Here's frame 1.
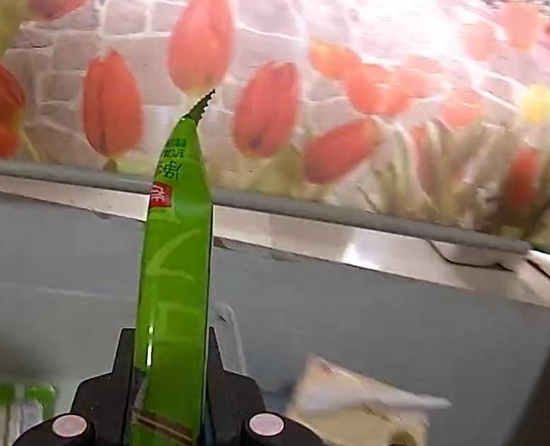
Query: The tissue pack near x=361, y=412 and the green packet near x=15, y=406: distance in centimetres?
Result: 29.9
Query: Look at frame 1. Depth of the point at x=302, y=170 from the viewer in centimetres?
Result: 42.5
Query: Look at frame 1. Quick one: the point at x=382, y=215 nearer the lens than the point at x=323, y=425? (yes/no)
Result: No.
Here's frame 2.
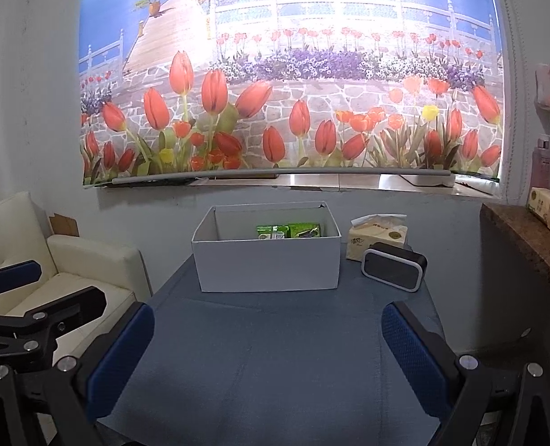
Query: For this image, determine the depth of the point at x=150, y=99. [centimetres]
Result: 71.0
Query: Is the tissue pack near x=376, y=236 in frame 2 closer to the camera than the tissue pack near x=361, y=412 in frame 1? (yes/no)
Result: No.
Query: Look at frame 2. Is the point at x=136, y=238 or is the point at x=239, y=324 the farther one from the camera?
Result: point at x=136, y=238
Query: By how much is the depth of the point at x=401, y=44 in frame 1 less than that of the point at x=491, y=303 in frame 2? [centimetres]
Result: 40.3
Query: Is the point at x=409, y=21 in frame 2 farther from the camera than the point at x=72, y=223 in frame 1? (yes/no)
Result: Yes.
